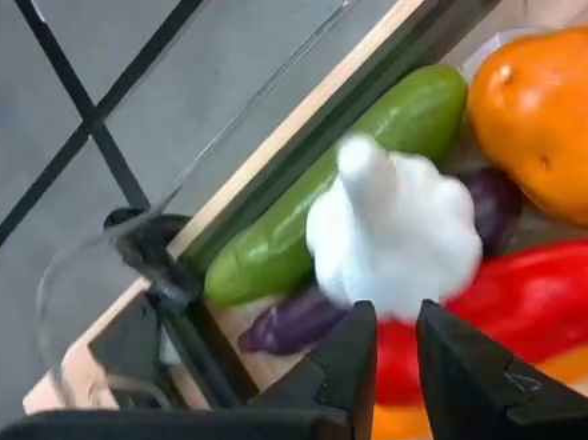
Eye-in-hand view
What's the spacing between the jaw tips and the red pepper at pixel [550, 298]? About 0.073 metres.
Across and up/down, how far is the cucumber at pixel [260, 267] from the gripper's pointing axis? Left 0.056 metres, down 0.024 metres.
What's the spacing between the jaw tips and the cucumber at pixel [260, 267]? About 0.109 metres.
